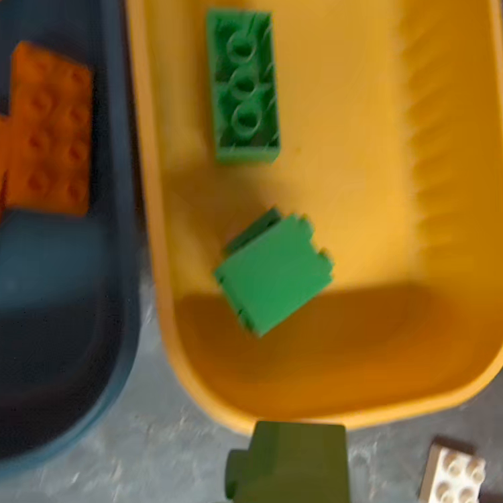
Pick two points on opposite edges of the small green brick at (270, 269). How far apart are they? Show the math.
Physical size ≈ 4.1 cm
Edge pixels: (229, 301), (310, 239)
Apparent size = √((310 − 229)² + (301 − 239)²) = 102 px
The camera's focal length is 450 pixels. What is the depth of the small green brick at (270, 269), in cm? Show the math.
Depth = focal length × physical size ÷ apparent size = 450 × 4.1 ÷ 102 = 18.1 cm
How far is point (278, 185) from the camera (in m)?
0.24
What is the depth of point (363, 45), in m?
0.26
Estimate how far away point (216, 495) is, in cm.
23.2
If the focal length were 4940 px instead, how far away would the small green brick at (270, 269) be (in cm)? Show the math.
Depth = focal length × physical size ÷ apparent size = 4940 × 4.1 ÷ 102 = 198.6 cm
